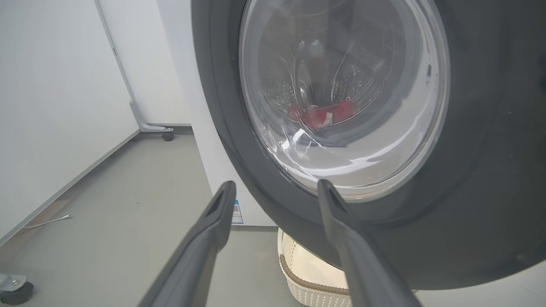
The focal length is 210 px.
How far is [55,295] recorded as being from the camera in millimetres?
464

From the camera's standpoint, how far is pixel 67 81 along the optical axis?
726mm

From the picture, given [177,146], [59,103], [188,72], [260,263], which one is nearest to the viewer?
[188,72]

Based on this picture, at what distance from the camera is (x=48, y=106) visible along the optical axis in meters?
0.684

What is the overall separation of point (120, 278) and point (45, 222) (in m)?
0.415

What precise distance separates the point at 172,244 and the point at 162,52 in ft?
2.469

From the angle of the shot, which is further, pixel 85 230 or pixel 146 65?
pixel 146 65

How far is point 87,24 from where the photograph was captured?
30.01 inches

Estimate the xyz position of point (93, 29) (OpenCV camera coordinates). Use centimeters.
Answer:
(-68.8, -45.9, 78.4)

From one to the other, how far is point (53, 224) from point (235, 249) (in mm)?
612

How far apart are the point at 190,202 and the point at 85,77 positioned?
0.635m

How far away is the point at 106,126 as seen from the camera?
2.932 feet

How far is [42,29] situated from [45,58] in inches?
3.56

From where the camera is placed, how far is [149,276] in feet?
1.643

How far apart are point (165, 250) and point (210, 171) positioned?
0.266m

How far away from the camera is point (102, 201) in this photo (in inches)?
28.58

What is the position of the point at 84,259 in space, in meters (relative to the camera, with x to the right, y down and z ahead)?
(-0.501, 0.299, 0.544)

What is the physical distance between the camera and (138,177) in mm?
832

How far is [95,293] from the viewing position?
0.468 meters

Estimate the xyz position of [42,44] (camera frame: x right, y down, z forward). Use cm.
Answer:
(-74.2, -33.4, 63.9)

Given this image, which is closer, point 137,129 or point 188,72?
point 188,72

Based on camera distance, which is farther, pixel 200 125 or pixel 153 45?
pixel 153 45

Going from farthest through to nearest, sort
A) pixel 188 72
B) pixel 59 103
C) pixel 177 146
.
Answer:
1. pixel 177 146
2. pixel 59 103
3. pixel 188 72
